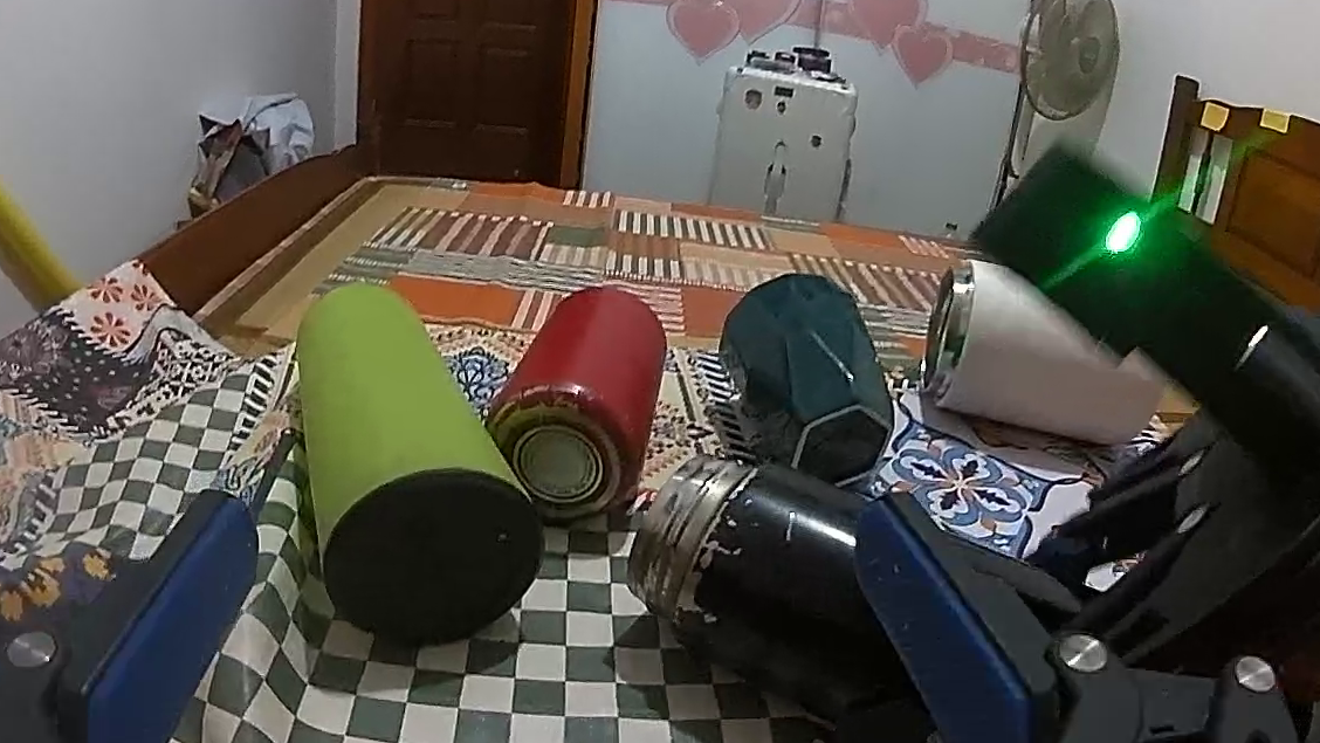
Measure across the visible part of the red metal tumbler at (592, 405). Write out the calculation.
True span ≈ 5.6 cm
Opposite edges: (504, 386), (652, 419)
Span in the image = √((652 − 504)² + (419 − 386)²) = 152 px
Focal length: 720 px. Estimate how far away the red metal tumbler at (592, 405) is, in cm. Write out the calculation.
Distance = focal length × true span / span in the image = 720 × 5.6 / 152 = 26.5 cm
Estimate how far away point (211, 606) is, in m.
0.088
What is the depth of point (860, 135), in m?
2.118
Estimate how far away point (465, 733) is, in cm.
16.7
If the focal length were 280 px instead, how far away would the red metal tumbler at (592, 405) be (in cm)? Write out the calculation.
Distance = focal length × true span / span in the image = 280 × 5.6 / 152 = 10.3 cm
